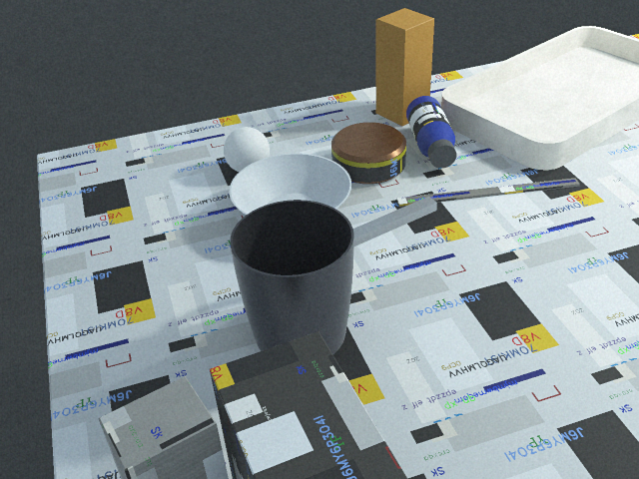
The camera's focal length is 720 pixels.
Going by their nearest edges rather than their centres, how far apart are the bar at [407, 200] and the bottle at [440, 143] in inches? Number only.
1.6
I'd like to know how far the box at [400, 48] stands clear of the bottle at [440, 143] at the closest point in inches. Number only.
0.2
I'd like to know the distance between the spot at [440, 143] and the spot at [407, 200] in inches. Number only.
3.1
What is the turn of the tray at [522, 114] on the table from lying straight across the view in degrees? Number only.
39
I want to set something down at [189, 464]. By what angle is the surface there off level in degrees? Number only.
90
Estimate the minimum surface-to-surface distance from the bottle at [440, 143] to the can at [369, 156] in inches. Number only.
0.6
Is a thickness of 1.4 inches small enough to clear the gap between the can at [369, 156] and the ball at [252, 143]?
Yes.
